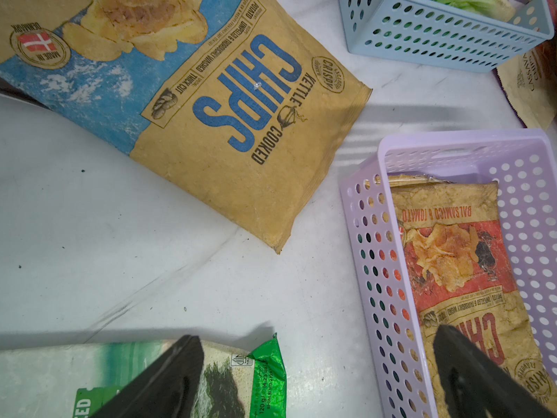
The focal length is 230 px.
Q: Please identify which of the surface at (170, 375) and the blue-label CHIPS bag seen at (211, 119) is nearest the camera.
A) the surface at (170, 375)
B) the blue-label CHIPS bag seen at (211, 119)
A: A)
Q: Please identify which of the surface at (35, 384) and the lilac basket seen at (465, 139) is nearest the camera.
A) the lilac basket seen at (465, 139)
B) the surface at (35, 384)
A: B)
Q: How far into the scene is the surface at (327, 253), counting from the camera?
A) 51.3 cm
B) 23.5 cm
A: B)
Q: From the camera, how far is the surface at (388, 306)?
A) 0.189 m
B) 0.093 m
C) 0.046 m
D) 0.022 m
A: A)
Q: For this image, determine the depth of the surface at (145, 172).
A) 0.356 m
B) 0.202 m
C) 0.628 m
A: B)
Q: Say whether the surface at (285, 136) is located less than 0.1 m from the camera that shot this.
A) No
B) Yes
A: A)
